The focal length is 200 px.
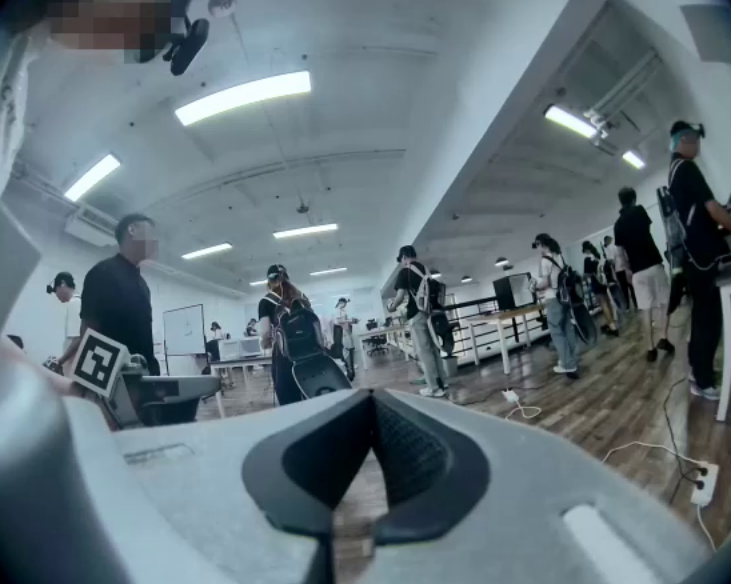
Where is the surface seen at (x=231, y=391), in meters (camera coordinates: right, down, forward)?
(-2.591, 1.916, 3.269)

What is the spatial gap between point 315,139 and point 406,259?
2.12 metres

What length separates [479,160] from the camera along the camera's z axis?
142.6cm

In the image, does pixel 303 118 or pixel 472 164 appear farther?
pixel 303 118

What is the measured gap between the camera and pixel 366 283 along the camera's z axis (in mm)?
5574

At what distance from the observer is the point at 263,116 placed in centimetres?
184.0

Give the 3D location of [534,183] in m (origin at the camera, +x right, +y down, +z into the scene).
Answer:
(3.821, -2.476, 3.385)

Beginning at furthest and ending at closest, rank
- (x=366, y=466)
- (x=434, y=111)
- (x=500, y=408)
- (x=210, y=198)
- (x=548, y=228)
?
(x=548, y=228), (x=210, y=198), (x=434, y=111), (x=500, y=408), (x=366, y=466)

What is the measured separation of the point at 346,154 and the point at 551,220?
19.729 ft

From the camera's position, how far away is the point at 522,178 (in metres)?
3.26

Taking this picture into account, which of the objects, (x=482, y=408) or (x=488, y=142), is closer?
(x=488, y=142)

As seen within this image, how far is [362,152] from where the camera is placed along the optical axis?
271.2 centimetres

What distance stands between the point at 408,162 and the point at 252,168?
2417mm

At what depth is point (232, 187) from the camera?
9.971 ft

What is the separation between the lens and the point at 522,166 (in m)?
2.91

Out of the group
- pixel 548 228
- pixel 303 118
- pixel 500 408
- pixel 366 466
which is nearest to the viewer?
pixel 366 466

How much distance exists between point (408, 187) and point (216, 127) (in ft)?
9.33

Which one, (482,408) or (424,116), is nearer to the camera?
(482,408)

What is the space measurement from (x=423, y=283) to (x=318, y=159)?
2.41m

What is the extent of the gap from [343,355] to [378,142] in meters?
3.06

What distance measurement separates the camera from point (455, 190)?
6.175 feet

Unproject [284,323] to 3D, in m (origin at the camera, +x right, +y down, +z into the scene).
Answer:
(-0.566, 0.221, 1.354)

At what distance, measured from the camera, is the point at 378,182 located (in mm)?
3552
